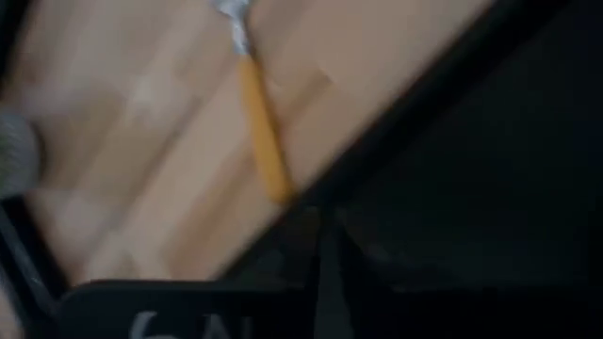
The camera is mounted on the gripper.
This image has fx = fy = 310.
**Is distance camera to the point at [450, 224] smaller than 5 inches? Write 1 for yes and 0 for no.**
0

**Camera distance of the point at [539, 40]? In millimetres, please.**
The camera is separated from the point at [539, 40] by 140 millimetres.

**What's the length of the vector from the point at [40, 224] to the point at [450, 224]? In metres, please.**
A straight line from the point at [40, 224] to the point at [450, 224] would be 0.380 metres long.

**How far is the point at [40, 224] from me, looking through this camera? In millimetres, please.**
The range from the camera to the point at [40, 224] is 310 millimetres.

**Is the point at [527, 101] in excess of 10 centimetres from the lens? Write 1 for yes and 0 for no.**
1

